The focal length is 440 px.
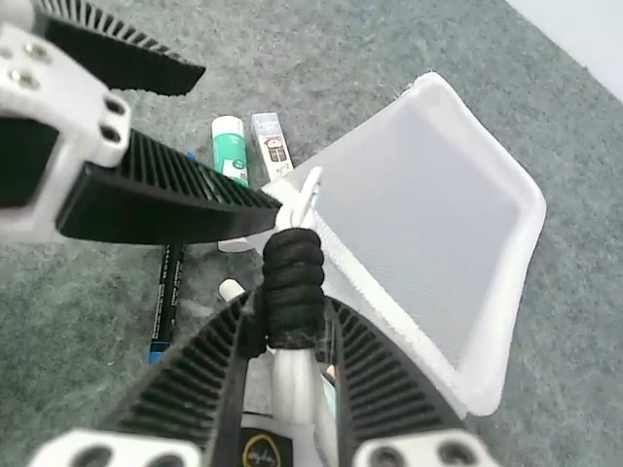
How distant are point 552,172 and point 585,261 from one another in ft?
0.247

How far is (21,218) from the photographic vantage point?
0.315 ft

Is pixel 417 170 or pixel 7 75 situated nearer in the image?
pixel 7 75

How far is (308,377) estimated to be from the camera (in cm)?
12.4

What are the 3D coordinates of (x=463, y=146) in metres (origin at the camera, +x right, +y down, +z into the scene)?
(0.110, -0.068, 0.338)

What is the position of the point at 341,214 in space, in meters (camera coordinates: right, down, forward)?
(0.013, -0.013, 0.283)

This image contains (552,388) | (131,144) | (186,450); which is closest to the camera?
(186,450)

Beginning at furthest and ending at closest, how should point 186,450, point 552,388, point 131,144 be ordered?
point 552,388 > point 131,144 > point 186,450

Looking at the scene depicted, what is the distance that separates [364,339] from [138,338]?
0.163 m

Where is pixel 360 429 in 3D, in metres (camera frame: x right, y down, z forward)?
(0.008, 0.037, 0.083)

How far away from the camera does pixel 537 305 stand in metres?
0.286

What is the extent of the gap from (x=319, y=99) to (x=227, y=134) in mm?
84

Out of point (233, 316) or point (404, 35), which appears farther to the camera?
point (404, 35)

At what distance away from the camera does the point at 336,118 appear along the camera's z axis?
318 mm

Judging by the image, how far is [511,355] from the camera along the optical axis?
0.269 metres

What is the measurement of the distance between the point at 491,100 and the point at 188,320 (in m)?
0.300

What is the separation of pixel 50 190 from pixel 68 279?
0.538 ft

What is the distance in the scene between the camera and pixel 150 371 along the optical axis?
9.4 centimetres

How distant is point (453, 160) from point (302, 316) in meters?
0.246

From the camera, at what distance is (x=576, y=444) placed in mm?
255

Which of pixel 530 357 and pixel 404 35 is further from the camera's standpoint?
pixel 404 35

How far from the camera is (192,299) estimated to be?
0.244 metres

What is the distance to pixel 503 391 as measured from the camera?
259 millimetres
